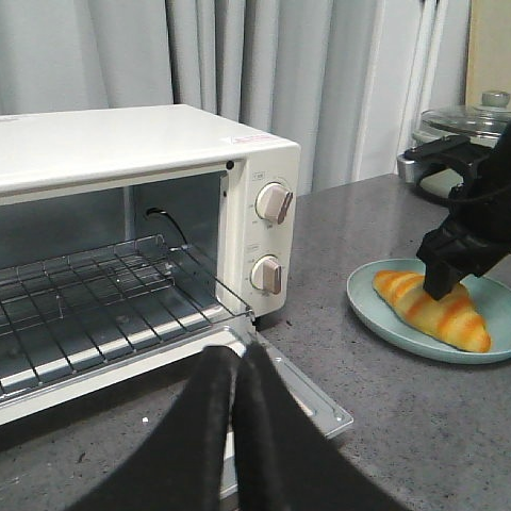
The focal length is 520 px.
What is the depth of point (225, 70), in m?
0.773
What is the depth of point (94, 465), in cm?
38.5
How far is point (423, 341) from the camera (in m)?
0.548
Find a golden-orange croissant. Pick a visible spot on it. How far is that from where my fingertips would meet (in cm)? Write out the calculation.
Where the fingertips would meet: at (234, 383), depth ≈ 11.6 cm
Golden-orange croissant: at (451, 319), depth ≈ 54.1 cm
Forward = object depth - fingertip depth = 54.1 - 11.6 = 42.5 cm
Right of the fingertips ≈ 22.2 cm
Down from the fingertips ≈ 5.5 cm
Total distance = √(forward² + right² + down²) = √(42.5² + 22.2² + 5.5²) = 48.3 cm
